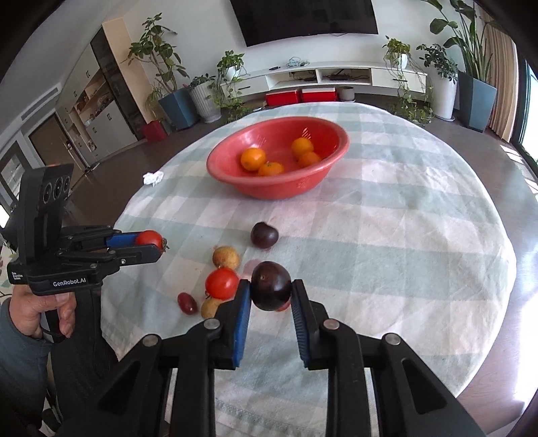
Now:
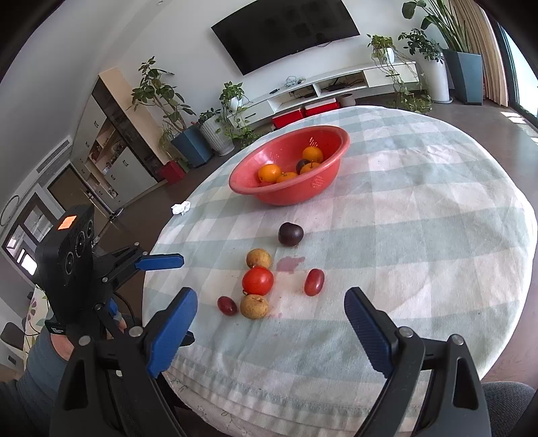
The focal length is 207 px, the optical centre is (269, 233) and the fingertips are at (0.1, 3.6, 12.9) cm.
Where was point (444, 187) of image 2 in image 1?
[437, 218]
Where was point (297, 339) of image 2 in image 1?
[257, 353]
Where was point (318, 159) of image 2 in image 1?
[308, 154]
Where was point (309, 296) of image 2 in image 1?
[276, 310]
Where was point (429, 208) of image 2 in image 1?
[417, 237]
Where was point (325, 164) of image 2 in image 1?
[316, 167]
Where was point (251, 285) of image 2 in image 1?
[215, 288]
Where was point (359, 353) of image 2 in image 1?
[319, 379]
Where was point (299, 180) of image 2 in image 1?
[284, 179]
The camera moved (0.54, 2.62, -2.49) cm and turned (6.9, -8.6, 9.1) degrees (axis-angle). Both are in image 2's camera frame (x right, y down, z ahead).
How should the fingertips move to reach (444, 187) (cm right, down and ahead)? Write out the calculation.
Match in image 1: (437, 218)
Lens distortion: too large to triangulate
Estimated depth ≈ 18.2 cm
Right of the camera ≈ 21.6 cm
Down from the camera ≈ -5.7 cm
From the fingertips = (right, down, depth) - fingertips = (21.6, -5.7, 18.2) - (0.1, 3.6, 12.9) = (21.5, -9.3, 5.3) cm
Between the fingers? no
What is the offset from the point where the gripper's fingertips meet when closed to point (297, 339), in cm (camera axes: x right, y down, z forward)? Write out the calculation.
Match in image 1: (257, 353)
Lens distortion: too large to triangulate
Estimated depth ≈ 16.6 cm
Right of the camera ≈ 2.4 cm
Down from the camera ≈ 9.4 cm
From the fingertips = (right, down, depth) - fingertips = (2.4, 9.4, 16.6) - (0.1, 3.6, 12.9) = (2.3, 5.8, 3.7) cm
Between the fingers? no
